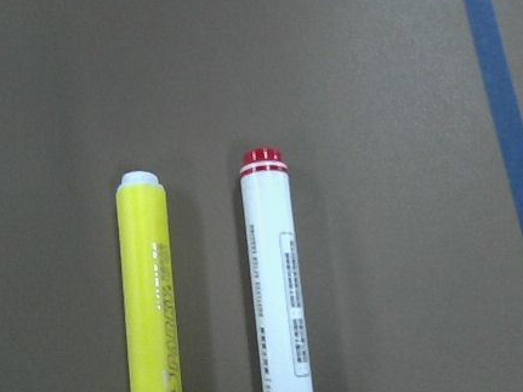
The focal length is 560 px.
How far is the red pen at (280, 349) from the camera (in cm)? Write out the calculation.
Actual size ≈ 1.5 cm
Edge pixels: (258, 352), (308, 346)
Size in the image = √((308 - 258)² + (352 - 346)²) = 50 px
Distance from the camera = focal length × actual size / size in the image = 560 × 1.5 / 50 = 16.8 cm
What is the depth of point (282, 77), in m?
0.192
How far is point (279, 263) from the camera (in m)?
0.166
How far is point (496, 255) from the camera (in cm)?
18.1
